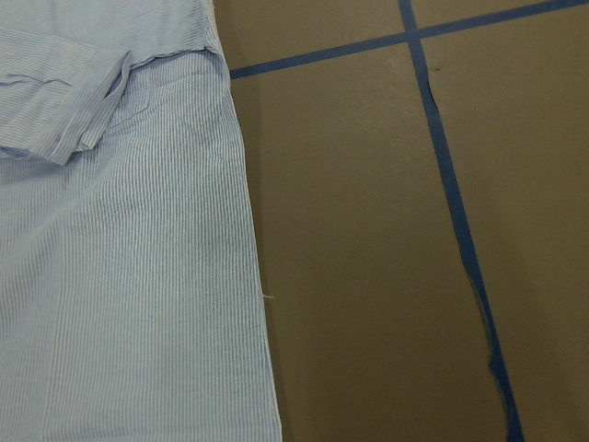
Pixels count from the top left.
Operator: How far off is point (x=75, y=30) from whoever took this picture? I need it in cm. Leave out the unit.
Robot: 41.1
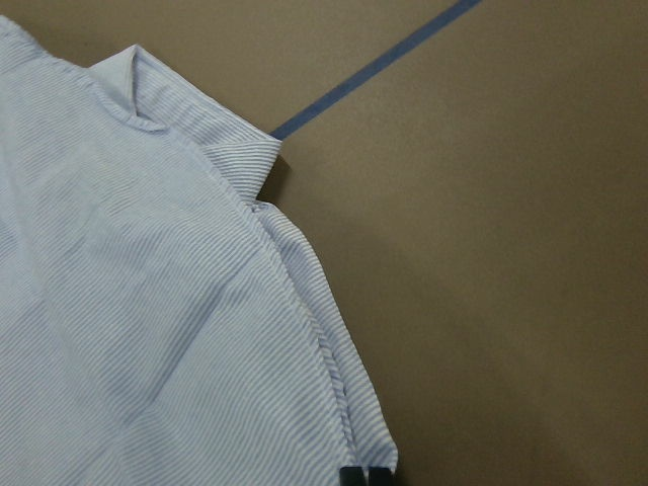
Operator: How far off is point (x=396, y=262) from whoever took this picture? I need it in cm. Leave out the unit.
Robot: 24.9
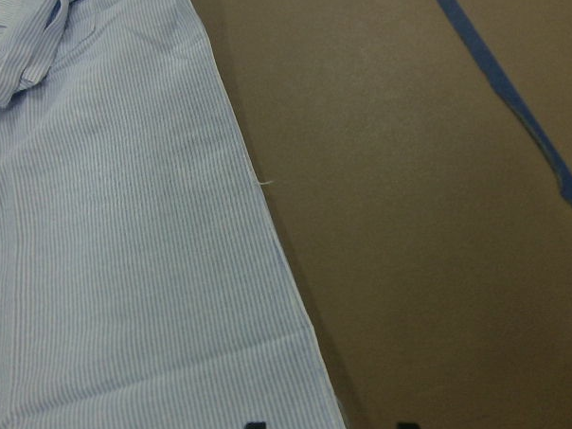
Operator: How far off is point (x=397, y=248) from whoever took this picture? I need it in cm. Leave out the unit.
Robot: 21.2
